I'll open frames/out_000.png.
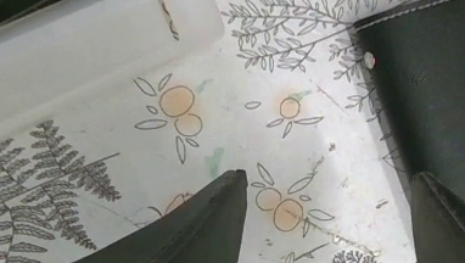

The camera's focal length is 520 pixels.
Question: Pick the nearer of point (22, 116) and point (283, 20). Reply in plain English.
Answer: Point (22, 116) is the nearer one.

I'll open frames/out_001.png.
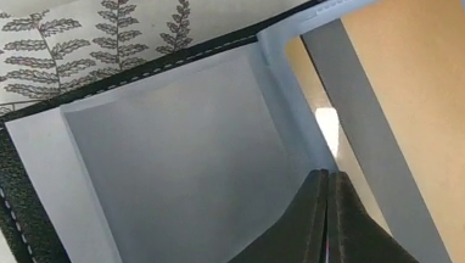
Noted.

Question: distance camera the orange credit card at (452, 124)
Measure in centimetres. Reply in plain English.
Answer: 14.3 centimetres from the camera.

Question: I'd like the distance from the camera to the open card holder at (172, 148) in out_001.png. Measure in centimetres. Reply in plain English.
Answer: 15.1 centimetres or so.

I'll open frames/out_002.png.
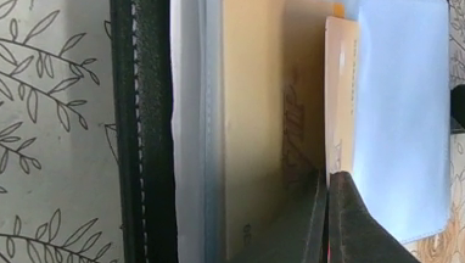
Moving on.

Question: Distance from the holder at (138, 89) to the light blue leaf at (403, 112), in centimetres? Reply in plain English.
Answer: I get 10.5 centimetres.

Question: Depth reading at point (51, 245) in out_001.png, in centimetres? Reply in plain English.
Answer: Looks like 15.1 centimetres.

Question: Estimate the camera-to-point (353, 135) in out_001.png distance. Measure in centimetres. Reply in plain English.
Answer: I'd say 14.5 centimetres.

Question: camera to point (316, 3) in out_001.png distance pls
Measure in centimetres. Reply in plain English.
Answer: 15.7 centimetres from the camera.

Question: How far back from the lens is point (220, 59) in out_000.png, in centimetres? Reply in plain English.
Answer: It's roughly 20.7 centimetres from the lens.

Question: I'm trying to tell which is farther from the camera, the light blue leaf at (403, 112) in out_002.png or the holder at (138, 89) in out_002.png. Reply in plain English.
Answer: The more distant is the light blue leaf.

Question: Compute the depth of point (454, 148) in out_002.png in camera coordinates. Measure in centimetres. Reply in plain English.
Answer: Close to 23.7 centimetres.

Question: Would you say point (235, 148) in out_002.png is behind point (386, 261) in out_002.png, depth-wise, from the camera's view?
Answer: Yes

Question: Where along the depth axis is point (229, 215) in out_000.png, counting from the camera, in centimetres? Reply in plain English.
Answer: About 13.2 centimetres from the camera.

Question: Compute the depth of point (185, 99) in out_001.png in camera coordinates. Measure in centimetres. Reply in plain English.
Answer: Looks like 15.1 centimetres.

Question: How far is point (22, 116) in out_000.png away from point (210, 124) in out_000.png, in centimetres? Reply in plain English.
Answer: About 6.4 centimetres, straight-line.

